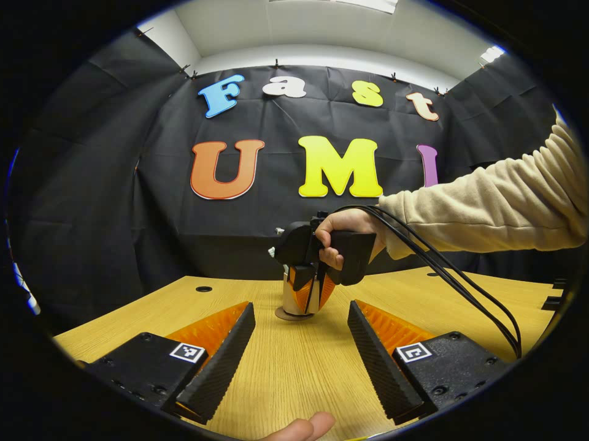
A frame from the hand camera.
Question: State how much farther from the camera the coaster at (286, 316) is than the spot at (369, 369). Use centimeters.
Answer: ~29.6 cm

Question: Give the depth of the spot at (399, 215) relative to the camera. Use centimeters.
Answer: ~24.9 cm

Question: Distance of the spot at (165, 138) from the lens in centimeters?
Answer: ~65.4 cm

Question: Compute the depth of the spot at (350, 115) in camera coordinates. Use centimeters.
Answer: ~78.2 cm

